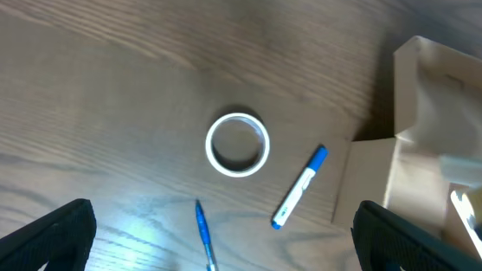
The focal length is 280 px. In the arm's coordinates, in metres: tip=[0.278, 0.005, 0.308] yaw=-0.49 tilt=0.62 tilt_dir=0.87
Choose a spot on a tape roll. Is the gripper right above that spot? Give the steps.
Tape roll: at (243, 118)
Spot straight below the gripper: (188, 171)
Offset right in the image: about 0.078 m
Offset up in the image: about 0.078 m
Image right, in the arm's axes = (cos(yaw), sin(yaw)) = (cos(-0.49), sin(-0.49)) = (0.882, -0.471)
Image up, in the arm's axes = (-sin(yaw), cos(yaw)) = (0.471, 0.882)
Move = offset right * image right + offset up * image up = 0.078 * (0.882, -0.471) + 0.078 * (0.471, 0.882) = (0.106, 0.032) m
Goal = tip + move = (0.278, 0.005) + (0.106, 0.032) = (0.384, 0.037) m
Distance to move = sqrt(0.106^2 + 0.032^2) = 0.111 m
Lined up (within 0.02 m)? 0.111 >= 0.02, so no
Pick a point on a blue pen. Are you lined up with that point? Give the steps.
Blue pen: at (287, 205)
Spot straight below the gripper: (188, 171)
Offset right in the image: about 0.145 m
Offset up in the image: about -0.049 m
Image right, in the arm's axes = (cos(yaw), sin(yaw)) = (cos(-0.49), sin(-0.49)) = (0.882, -0.471)
Image up, in the arm's axes = (-sin(yaw), cos(yaw)) = (0.471, 0.882)
Move = offset right * image right + offset up * image up = 0.145 * (0.882, -0.471) + (-0.049) * (0.471, 0.882) = (0.105, -0.112) m
Goal = tip + move = (0.278, 0.005) + (0.105, -0.112) = (0.383, -0.107) m
Distance to move = sqrt(0.105^2 + (-0.112)^2) = 0.154 m
Lined up (within 0.02 m)? 0.154 >= 0.02, so no
